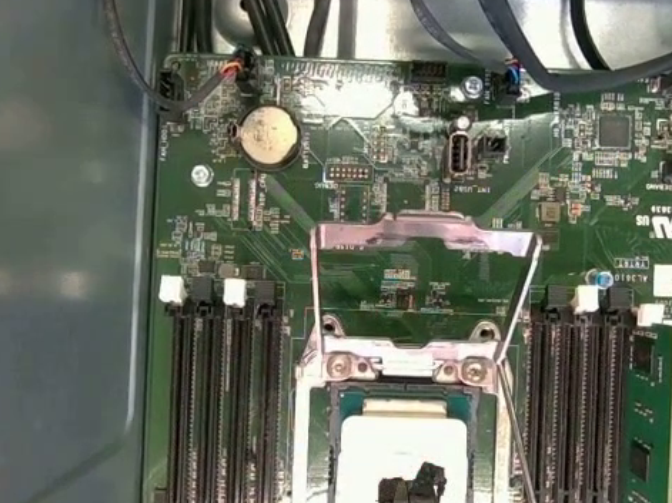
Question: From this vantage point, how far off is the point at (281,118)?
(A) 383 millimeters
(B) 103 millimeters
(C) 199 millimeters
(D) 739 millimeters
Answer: C

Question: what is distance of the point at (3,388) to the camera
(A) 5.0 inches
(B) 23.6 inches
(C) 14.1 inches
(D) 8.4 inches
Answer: A

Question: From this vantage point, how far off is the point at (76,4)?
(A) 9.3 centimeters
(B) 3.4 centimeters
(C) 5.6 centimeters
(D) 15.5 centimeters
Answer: D

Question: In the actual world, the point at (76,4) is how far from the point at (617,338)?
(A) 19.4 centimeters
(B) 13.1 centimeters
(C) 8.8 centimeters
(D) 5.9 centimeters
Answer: A

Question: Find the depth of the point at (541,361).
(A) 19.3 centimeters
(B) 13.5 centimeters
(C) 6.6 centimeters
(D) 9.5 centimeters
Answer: A

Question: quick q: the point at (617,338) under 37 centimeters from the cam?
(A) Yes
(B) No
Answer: A

